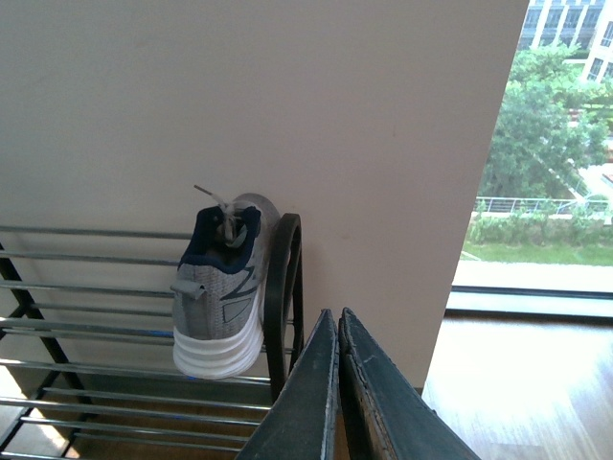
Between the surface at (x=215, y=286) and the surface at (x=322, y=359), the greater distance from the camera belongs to the surface at (x=215, y=286).
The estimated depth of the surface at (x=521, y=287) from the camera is 1159 mm.
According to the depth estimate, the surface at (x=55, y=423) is 751 mm from the camera.
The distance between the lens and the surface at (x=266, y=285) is 361 mm.
